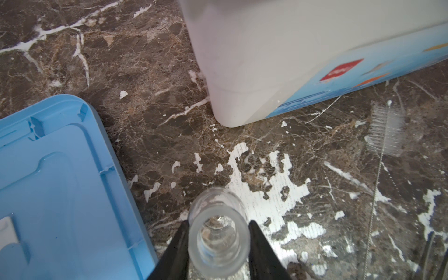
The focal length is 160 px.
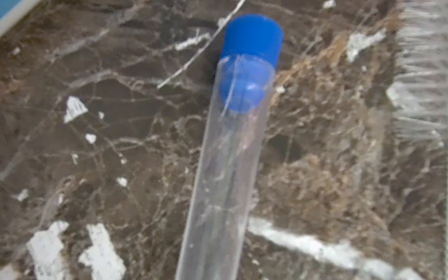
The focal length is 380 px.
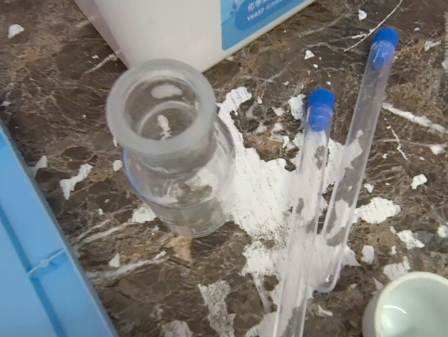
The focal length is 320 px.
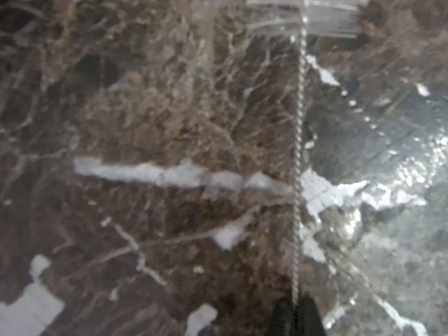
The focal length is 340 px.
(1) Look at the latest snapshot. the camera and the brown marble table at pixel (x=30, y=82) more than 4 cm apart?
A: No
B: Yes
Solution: B
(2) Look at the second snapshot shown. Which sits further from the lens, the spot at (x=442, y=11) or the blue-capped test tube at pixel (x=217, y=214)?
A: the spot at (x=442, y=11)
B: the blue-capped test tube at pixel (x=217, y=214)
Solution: A
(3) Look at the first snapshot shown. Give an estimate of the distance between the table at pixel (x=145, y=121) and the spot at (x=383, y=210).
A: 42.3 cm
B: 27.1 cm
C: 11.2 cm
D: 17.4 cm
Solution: B
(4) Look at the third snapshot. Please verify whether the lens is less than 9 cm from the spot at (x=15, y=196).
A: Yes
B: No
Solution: B
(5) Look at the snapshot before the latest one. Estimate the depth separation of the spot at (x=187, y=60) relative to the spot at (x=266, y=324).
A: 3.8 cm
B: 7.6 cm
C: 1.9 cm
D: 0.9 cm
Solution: A
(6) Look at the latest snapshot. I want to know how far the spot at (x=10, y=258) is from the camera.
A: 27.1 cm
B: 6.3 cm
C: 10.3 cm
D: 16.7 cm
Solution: C
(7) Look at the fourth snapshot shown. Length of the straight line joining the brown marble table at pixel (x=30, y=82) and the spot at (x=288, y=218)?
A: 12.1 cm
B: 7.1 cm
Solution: B
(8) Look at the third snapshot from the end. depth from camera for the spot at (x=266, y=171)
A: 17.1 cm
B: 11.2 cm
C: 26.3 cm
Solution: B
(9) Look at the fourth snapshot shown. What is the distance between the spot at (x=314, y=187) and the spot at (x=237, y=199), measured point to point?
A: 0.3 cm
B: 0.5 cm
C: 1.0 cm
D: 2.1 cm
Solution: D
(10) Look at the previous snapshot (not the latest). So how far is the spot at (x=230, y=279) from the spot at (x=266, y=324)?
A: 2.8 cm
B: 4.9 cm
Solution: A
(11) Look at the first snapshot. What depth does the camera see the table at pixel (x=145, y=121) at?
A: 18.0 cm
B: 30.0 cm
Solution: A
